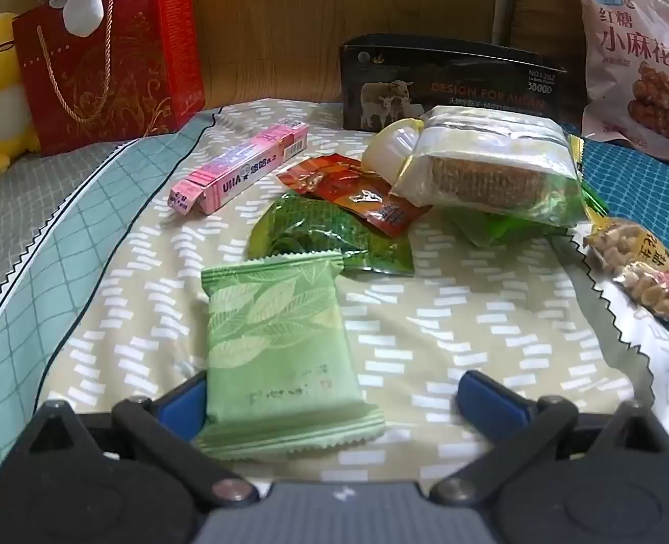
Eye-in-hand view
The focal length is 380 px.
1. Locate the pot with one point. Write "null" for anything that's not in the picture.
null
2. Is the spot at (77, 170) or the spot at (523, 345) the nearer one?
the spot at (523, 345)
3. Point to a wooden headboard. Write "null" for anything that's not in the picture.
(294, 13)
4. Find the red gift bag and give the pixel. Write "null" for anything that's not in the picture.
(99, 73)
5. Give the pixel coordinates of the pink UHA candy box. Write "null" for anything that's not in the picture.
(238, 169)
